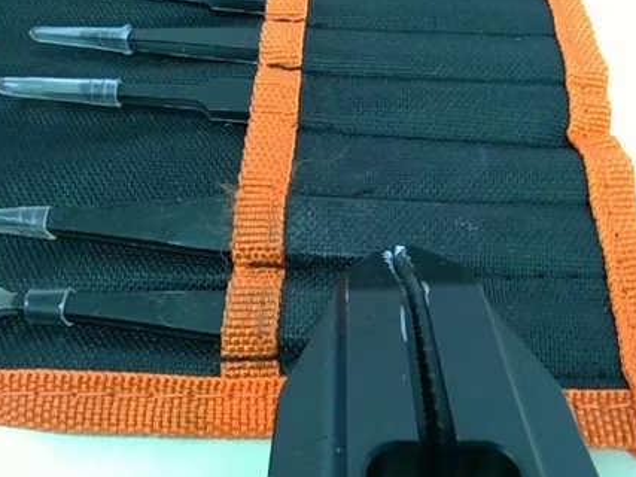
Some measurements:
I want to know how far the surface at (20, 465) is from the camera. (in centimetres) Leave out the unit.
9.4

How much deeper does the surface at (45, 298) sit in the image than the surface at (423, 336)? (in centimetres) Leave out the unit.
3.3

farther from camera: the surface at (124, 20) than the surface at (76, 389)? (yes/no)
yes

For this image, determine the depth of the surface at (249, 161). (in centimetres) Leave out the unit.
11.5

